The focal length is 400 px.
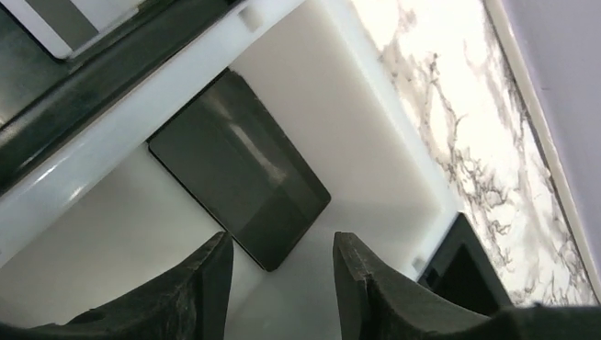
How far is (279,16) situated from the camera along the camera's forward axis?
122 mm

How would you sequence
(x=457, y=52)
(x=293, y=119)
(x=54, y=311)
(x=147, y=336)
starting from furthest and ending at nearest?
1. (x=457, y=52)
2. (x=293, y=119)
3. (x=54, y=311)
4. (x=147, y=336)

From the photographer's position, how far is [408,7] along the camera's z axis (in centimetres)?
27.3

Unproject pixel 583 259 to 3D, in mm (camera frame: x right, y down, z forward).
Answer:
(325, 103, 445)

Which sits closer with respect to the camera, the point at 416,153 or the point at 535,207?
the point at 416,153

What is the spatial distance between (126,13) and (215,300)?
122 millimetres

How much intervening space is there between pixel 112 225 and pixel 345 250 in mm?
103

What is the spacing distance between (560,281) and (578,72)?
0.214m

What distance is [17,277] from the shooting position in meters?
0.147

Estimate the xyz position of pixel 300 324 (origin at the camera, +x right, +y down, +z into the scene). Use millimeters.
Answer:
(0, 66, 166)

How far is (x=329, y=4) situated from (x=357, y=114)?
0.144 feet

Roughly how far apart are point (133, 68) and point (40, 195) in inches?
1.44

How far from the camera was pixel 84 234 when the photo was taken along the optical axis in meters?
0.160

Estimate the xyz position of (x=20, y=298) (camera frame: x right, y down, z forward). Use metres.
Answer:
(-0.106, 0.048, 0.147)

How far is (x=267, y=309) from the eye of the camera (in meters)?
0.187

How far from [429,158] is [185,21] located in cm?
10.9

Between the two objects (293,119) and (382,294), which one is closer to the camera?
(382,294)

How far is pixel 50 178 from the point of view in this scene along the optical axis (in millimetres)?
88

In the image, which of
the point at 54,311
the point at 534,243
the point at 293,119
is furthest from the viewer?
the point at 534,243

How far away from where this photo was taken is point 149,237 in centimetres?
17.4

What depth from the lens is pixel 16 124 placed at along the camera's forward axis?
85 millimetres

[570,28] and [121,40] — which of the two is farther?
[570,28]

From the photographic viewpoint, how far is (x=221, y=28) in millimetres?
112
